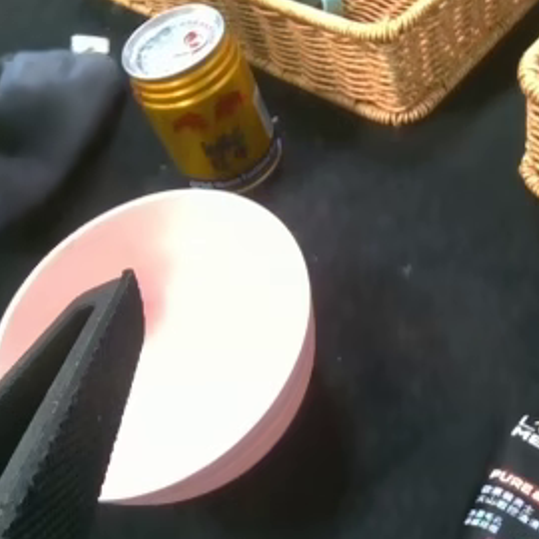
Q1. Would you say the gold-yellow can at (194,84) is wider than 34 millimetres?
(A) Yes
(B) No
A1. (A)

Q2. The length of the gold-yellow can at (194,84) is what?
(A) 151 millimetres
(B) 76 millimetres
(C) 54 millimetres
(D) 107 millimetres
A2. (D)

